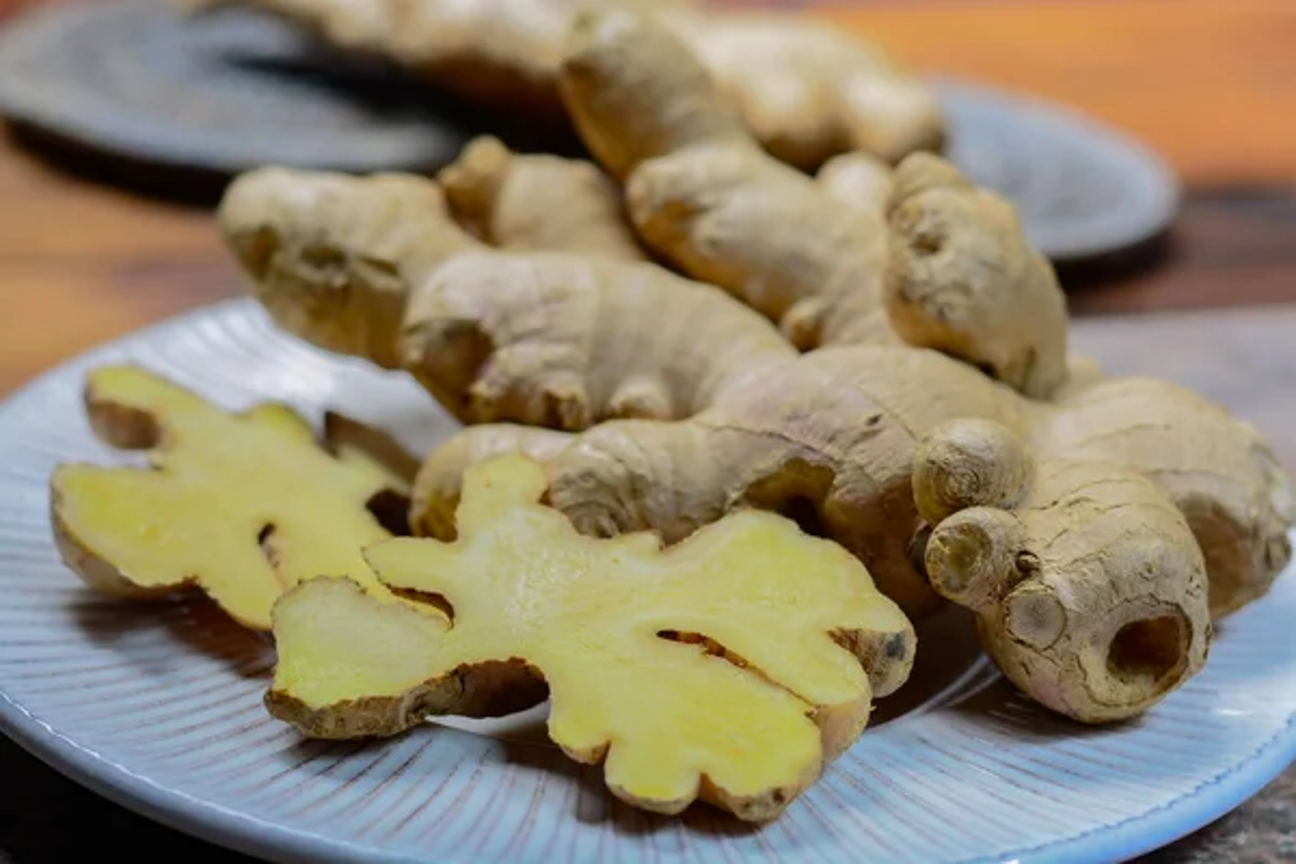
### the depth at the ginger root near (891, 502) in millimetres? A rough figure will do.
Approximately 373 mm

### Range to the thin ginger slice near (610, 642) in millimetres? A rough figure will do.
Approximately 347 mm

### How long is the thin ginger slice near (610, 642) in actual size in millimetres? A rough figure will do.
Approximately 86 mm

